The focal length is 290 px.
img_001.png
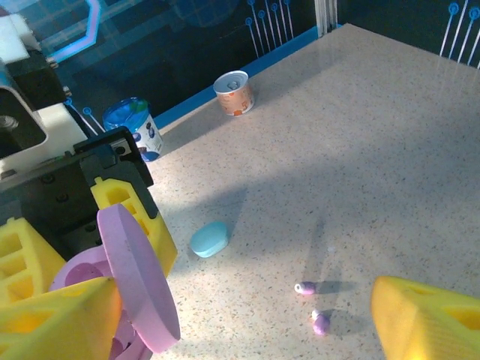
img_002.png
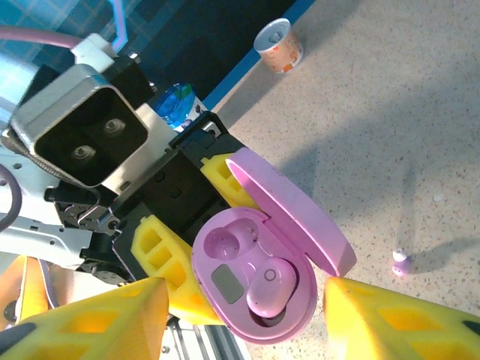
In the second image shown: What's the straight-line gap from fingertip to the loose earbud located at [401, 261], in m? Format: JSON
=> {"answer_m": 0.26}
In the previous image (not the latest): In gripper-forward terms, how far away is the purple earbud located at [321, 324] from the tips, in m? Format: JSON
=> {"answer_m": 0.16}
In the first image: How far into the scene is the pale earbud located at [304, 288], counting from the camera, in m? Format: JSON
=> {"answer_m": 0.36}
